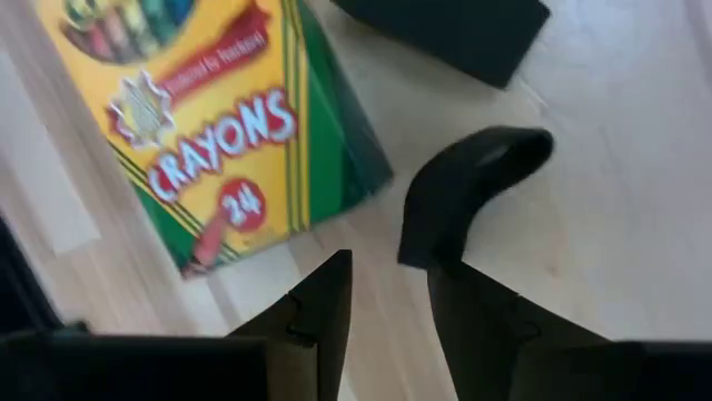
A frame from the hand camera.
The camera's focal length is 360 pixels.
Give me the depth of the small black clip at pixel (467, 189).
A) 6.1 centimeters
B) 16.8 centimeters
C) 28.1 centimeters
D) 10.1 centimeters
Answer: D
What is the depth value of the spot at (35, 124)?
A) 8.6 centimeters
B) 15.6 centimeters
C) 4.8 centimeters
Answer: B
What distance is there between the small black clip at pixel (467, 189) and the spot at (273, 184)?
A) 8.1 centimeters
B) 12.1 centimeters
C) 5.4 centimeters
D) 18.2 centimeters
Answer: C
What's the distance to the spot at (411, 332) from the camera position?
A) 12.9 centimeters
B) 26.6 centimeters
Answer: A
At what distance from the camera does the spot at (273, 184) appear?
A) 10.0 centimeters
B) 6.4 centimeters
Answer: A
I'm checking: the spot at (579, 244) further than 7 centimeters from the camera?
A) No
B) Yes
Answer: B
